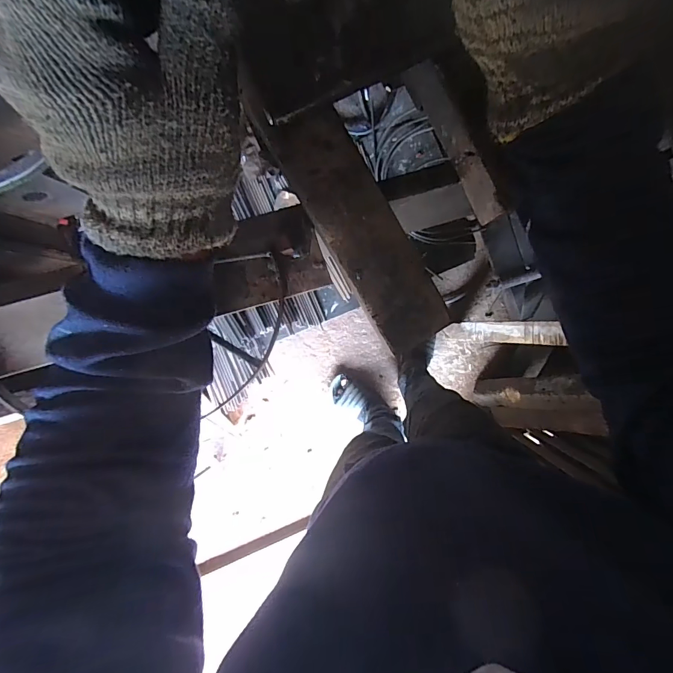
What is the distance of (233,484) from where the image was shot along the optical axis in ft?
4.31

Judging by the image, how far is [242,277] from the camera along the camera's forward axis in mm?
314

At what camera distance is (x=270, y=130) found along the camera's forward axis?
26.6 centimetres

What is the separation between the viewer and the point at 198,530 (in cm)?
129.0

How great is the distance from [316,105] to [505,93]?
0.11 meters

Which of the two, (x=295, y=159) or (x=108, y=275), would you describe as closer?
(x=108, y=275)

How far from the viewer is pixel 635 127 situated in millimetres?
221

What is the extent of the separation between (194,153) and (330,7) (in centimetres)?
15.3

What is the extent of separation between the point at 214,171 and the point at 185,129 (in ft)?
0.07

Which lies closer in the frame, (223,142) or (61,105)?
(61,105)

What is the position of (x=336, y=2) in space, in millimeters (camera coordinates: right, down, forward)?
(1, -205, 252)

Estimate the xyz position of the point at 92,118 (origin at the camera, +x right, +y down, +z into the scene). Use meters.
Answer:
(-0.089, -0.080, 0.158)

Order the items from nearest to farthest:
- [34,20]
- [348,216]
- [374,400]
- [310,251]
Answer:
[34,20] < [348,216] < [310,251] < [374,400]

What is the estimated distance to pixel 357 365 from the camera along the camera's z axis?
1.29 metres

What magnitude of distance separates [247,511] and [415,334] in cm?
123.8

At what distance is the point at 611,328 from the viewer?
0.24m

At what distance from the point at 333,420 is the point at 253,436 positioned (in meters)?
0.26

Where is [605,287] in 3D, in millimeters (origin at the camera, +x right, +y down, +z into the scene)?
(170, -31, 242)

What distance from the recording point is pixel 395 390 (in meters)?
1.28

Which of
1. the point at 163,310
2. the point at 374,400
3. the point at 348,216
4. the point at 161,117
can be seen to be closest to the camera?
the point at 161,117

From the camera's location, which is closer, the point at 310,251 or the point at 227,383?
the point at 310,251

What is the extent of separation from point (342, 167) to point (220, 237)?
0.333 ft

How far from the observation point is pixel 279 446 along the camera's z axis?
131.3 cm
